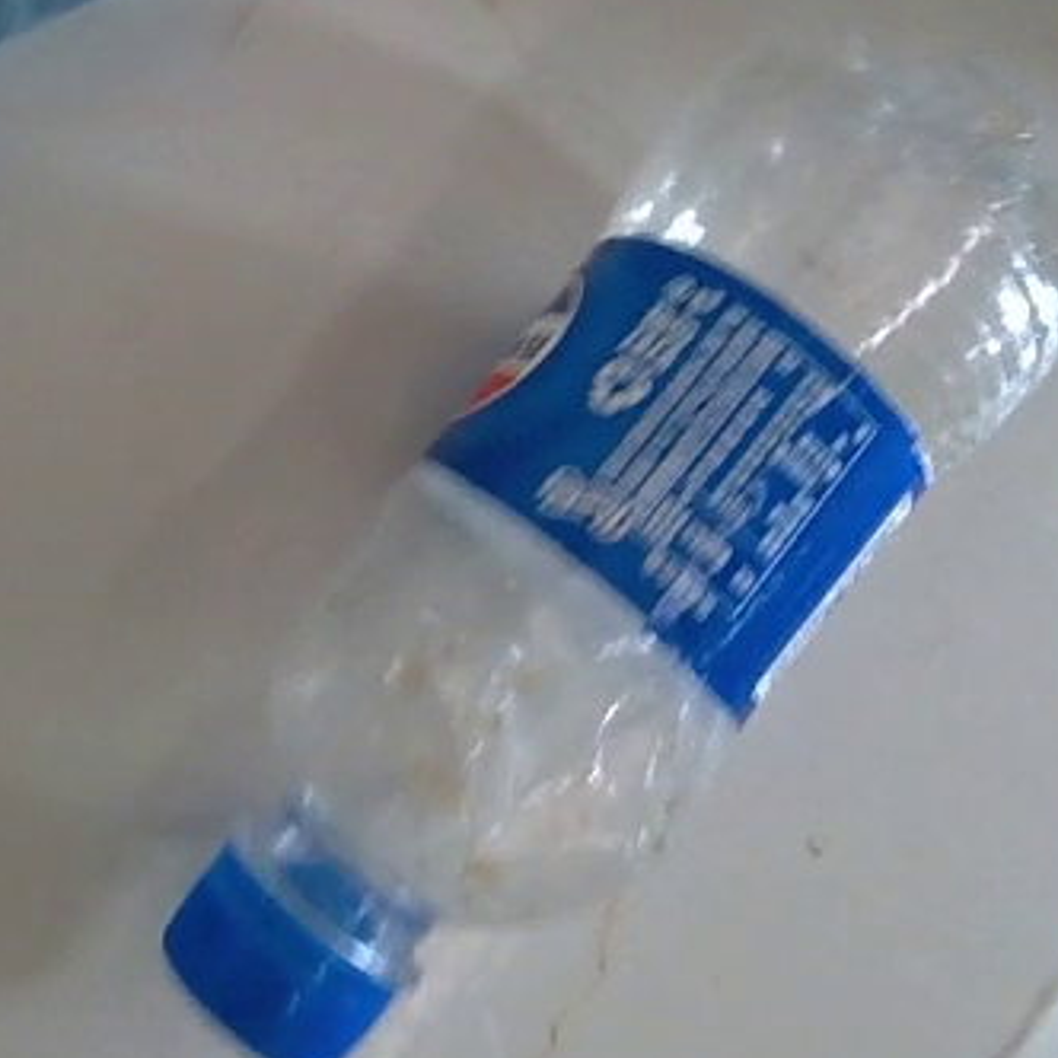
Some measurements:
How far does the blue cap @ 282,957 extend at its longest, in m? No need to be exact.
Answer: Roughly 0.03 m.
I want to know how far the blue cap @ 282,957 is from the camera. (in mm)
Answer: Roughly 152 mm from the viewpoint.
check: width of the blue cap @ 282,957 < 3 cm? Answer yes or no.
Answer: Yes.
